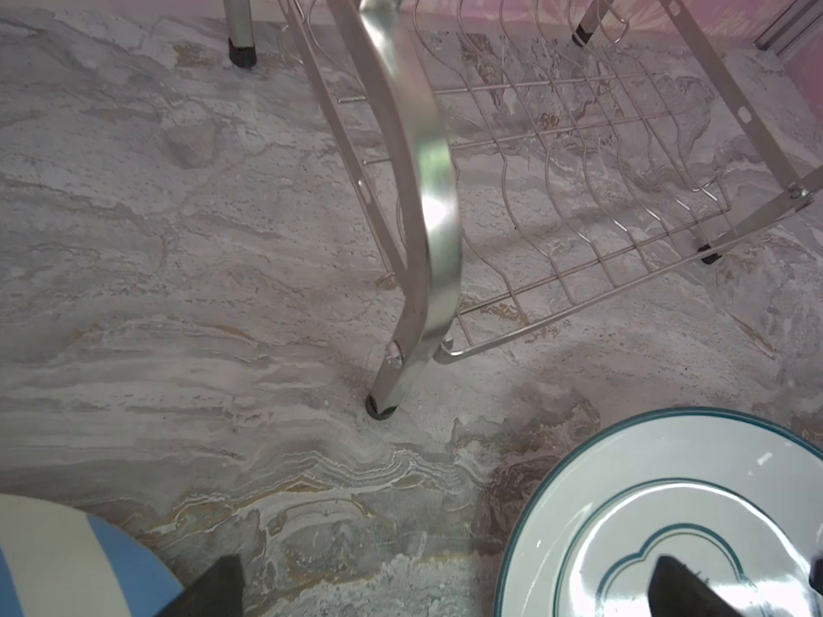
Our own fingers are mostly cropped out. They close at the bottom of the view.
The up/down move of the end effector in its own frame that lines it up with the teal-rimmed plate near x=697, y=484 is 6.9 centimetres down.
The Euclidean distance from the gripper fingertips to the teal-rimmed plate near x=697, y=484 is 17.6 centimetres.
